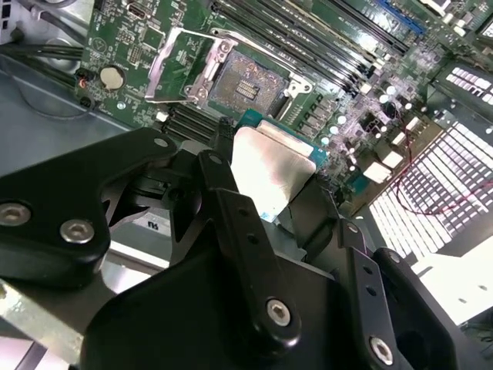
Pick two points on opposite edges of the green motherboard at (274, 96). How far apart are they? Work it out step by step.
True size ≈ 32.8 cm
Edge pixels: (79, 96), (426, 96)
Size in pixels = 426 − 79 = 347 px
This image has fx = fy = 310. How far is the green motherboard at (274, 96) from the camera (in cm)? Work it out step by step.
Depth = focal length × true size ÷ size in pixels = 310 × 32.8 ÷ 347 = 29.3 cm
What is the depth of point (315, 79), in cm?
27.7
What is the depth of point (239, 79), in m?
0.274
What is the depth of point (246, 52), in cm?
26.2
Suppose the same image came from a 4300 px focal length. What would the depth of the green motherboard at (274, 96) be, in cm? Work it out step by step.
Depth = focal length × true size ÷ size in pixels = 4300 × 32.8 ÷ 347 = 406.5 cm
